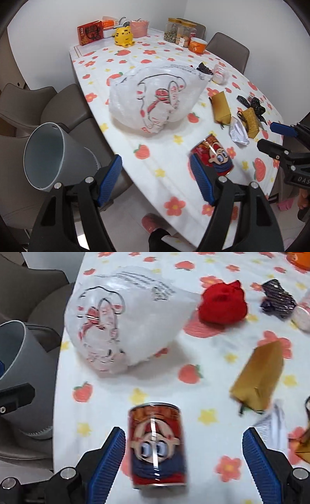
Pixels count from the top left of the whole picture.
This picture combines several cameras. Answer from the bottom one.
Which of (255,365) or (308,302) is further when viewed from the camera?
(308,302)

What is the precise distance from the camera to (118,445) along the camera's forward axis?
0.370 feet

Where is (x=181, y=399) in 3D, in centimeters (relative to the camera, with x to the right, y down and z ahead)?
(3.8, 3.0, 31.1)

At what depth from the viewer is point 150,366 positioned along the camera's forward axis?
0.349m

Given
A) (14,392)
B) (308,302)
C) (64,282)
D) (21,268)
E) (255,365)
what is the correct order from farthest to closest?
(64,282)
(21,268)
(308,302)
(255,365)
(14,392)

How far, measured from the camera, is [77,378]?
1.160 feet

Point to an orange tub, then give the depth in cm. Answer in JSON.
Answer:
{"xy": [304, 252], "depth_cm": 43.2}

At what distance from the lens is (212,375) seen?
12.82 inches

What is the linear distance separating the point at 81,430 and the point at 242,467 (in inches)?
9.10

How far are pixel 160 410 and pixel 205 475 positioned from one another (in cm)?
10.6

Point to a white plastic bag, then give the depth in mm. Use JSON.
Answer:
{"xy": [120, 326], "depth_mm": 248}

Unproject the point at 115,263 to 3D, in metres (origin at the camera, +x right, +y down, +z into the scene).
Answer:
(-0.123, -0.326, 0.555)

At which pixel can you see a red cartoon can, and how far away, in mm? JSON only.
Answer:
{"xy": [157, 444], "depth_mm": 215}

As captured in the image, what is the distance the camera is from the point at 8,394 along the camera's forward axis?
0.145 m

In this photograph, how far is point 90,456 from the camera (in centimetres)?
9.4

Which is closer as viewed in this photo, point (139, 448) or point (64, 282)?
point (139, 448)

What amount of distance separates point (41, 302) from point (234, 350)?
1103mm

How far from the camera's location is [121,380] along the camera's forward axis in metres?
0.341

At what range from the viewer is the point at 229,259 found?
513 millimetres

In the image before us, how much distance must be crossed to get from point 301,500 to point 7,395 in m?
0.195
